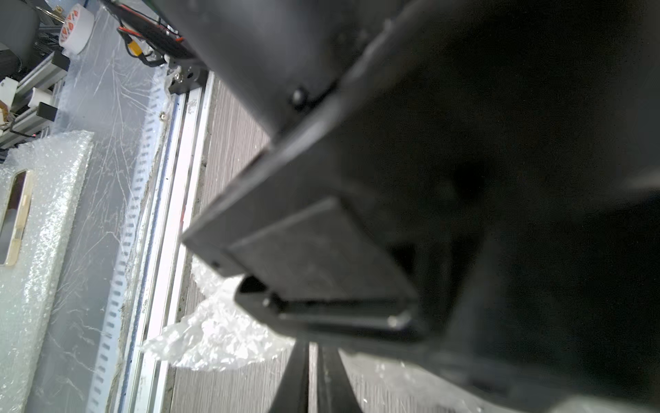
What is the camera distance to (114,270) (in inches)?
11.63

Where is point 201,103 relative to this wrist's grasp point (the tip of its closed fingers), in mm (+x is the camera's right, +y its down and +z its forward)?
(-144, -170, 186)

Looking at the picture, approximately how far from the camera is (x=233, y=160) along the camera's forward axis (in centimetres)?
23.7

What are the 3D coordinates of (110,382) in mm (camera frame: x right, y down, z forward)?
(-234, 181, 258)

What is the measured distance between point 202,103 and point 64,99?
20.79 inches

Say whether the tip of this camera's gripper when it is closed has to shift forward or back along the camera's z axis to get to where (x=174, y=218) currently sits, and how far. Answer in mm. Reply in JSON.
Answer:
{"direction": "forward", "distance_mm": 168}

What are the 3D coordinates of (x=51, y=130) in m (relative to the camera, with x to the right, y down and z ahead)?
(-0.612, -0.165, 0.525)

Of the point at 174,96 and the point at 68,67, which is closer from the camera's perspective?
the point at 174,96

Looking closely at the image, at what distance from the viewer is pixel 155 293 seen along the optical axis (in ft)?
0.828

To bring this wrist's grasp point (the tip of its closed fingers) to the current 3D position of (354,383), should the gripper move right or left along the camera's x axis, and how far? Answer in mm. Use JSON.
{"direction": "right", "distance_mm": 22}

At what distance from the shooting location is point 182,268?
0.792ft

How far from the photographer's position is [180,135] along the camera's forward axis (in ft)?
0.948

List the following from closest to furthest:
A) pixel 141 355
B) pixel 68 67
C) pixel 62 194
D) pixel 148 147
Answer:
pixel 141 355 < pixel 148 147 < pixel 62 194 < pixel 68 67

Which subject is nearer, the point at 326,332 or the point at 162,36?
the point at 326,332

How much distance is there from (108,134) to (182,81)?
19.5 cm

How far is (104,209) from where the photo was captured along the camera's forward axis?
0.337m

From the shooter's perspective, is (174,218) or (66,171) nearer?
(174,218)

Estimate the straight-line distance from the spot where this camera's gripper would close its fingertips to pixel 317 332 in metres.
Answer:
0.062

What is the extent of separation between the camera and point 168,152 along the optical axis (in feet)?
0.962

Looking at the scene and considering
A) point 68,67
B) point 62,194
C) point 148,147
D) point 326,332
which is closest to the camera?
point 326,332

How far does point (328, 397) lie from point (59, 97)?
2.795 ft

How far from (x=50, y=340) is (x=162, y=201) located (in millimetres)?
275

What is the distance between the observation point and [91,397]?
267 mm

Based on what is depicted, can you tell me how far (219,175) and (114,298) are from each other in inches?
8.03

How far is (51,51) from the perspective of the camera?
0.575 meters

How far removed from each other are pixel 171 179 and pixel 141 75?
0.217 meters

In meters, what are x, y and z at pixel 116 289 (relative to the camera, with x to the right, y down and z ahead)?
(-0.251, 0.093, 0.286)
